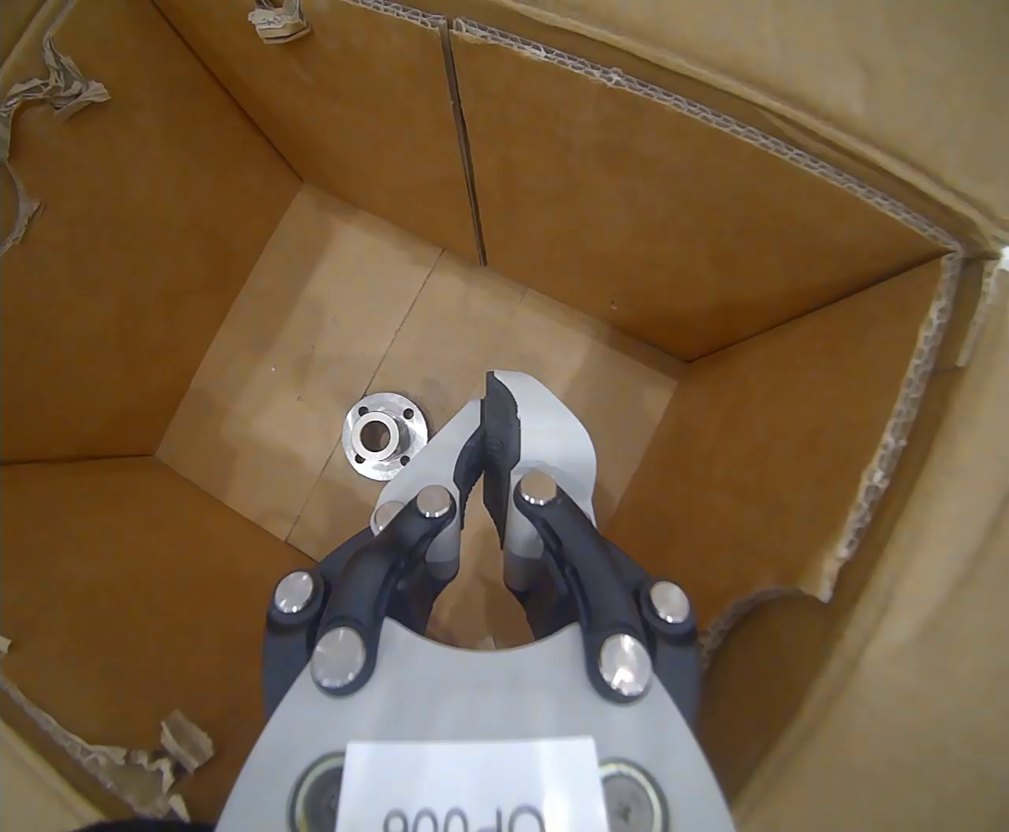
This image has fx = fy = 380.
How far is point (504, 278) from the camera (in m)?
0.24
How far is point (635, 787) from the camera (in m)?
0.04
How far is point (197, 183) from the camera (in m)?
0.20
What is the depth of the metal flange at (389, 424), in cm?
23.2
